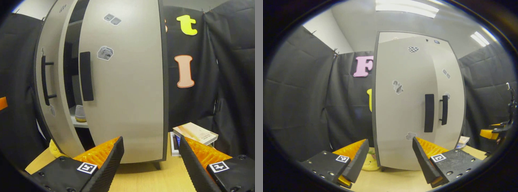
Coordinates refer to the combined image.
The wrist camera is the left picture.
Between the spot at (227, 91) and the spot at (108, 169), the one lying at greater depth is the spot at (227, 91).
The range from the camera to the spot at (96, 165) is 8 cm.
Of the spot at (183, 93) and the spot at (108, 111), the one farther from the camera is the spot at (183, 93).
